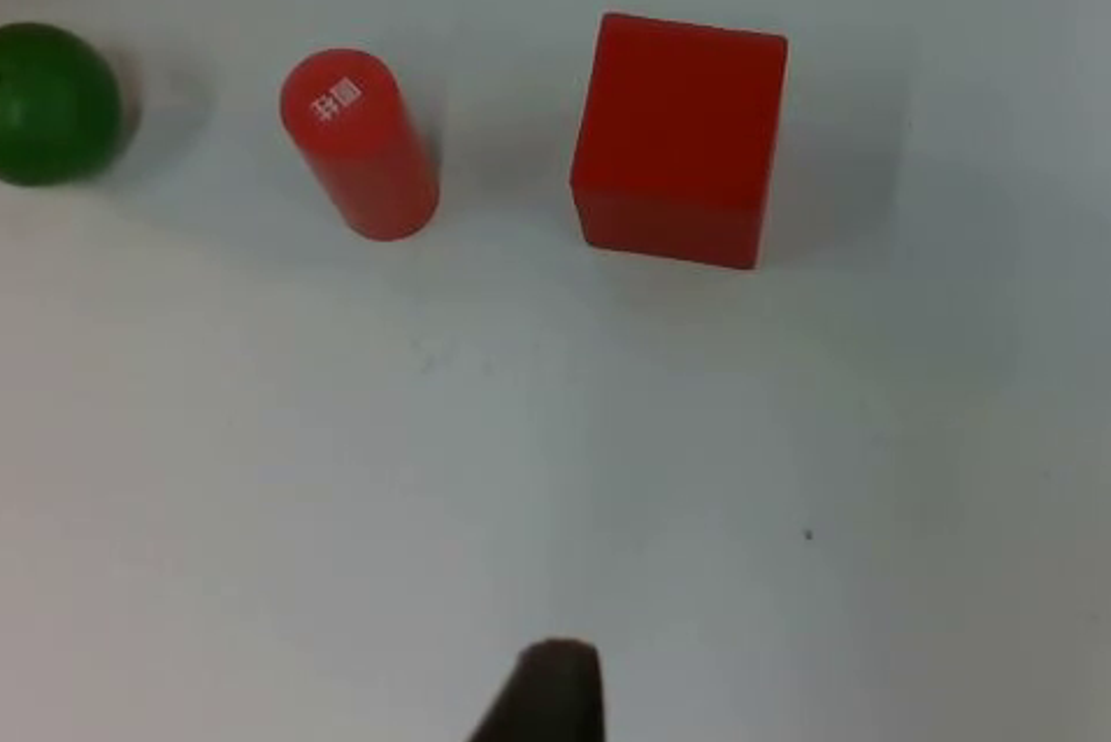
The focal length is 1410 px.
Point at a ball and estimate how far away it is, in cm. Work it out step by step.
Pixel: (31, 105)
Edge pixels: (37, 24), (37, 187)
Size in pixels = 187 - 24 = 163 px
Actual size: about 4.3 cm
Distance = focal length * actual size / size in pixels = 1410 * 4.3 / 163 = 37.2 cm
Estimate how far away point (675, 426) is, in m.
0.378
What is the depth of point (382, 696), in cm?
36.0
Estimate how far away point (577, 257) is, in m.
0.393
